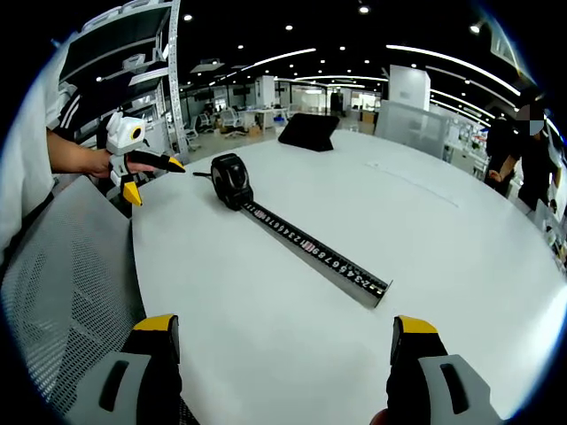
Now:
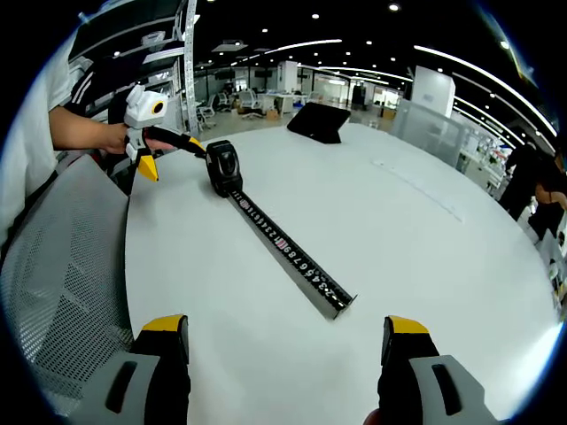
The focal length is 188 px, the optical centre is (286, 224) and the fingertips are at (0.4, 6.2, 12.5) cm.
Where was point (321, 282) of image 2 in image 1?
[356, 276]
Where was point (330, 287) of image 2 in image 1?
[365, 278]
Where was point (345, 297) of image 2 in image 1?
[381, 285]
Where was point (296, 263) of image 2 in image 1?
[328, 262]
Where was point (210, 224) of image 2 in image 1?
[224, 237]
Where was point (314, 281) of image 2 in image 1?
[349, 275]
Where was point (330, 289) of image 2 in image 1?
[366, 281]
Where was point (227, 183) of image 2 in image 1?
[238, 196]
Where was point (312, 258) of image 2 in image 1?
[342, 255]
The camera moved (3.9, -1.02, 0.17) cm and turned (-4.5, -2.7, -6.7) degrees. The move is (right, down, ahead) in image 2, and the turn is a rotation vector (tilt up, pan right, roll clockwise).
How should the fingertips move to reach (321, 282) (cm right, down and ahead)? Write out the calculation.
In image 1: (356, 276)
Lens distortion: too large to triangulate
Depth by eye ≈ 17.6 cm
Right of the camera ≈ 3.4 cm
Down from the camera ≈ 5.8 cm
Offset = (right, down, depth) − fingertips = (3.4, 5.8, 17.6) − (0.4, 6.2, 12.5) = (3.0, -0.4, 5.1) cm
Between the fingers? no
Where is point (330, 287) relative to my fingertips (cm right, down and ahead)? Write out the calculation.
In image 1: (365, 278)
Lens distortion: too large to triangulate
Depth by eye ≈ 17.1 cm
Right of the camera ≈ 4.3 cm
Down from the camera ≈ 6.1 cm
Offset = (right, down, depth) − fingertips = (4.3, 6.1, 17.1) − (0.4, 6.2, 12.5) = (3.9, -0.1, 4.6) cm
Between the fingers? no
